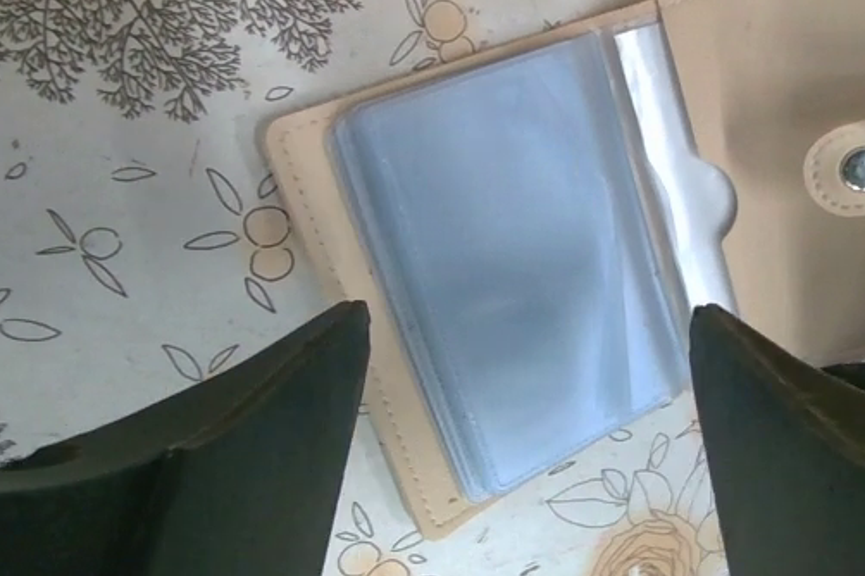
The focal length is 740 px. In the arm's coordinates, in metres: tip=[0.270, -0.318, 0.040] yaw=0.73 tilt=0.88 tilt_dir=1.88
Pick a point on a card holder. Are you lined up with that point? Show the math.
Card holder: pixel (702, 109)
Spot straight below the gripper: (480, 296)
Error right in the image ≈ 0.052 m
Error up in the image ≈ 0.043 m
Image right, in the arm's axes = (cos(yaw), sin(yaw)) = (cos(0.73), sin(0.73)) = (0.745, 0.667)
Image up, in the arm's axes = (-sin(yaw), cos(yaw)) = (-0.667, 0.745)
Move = error right × image right + error up × image up = 0.052 × (0.745, 0.667) + 0.043 × (-0.667, 0.745) = (0.010, 0.067) m
New position = tip + move = (0.270, -0.318) + (0.010, 0.067) = (0.280, -0.251) m
Length of the move = √(0.010² + 0.067²) = 0.068 m
Lined up (within 0.02 m)? 0.068 ≥ 0.02, so no
